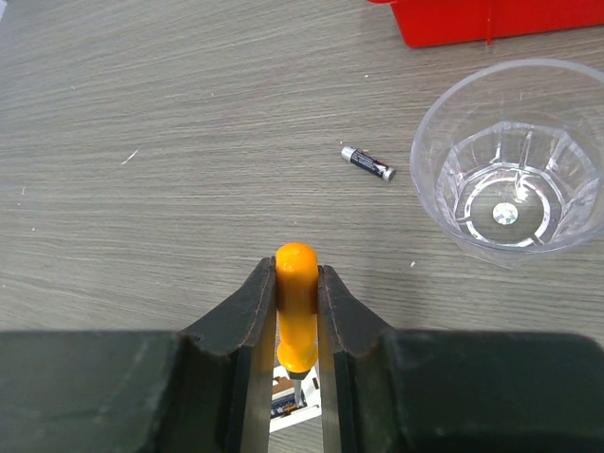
(1) Not the pixel distance, the real one: how far is the spot at (x=43, y=171) from the spot at (x=84, y=297)?
(A) 0.127 metres
(B) 0.194 metres
Solution: (B) 0.194 metres
(2) Pick the nearer of the spot at (x=43, y=171) and the spot at (x=295, y=17).
(A) the spot at (x=43, y=171)
(B) the spot at (x=295, y=17)
Solution: (B) the spot at (x=295, y=17)
(3) What is the Euclidean distance between the spot at (x=558, y=92) and the spot at (x=397, y=43)?
(A) 0.039 metres
(B) 0.079 metres
(C) 0.157 metres
Solution: (C) 0.157 metres
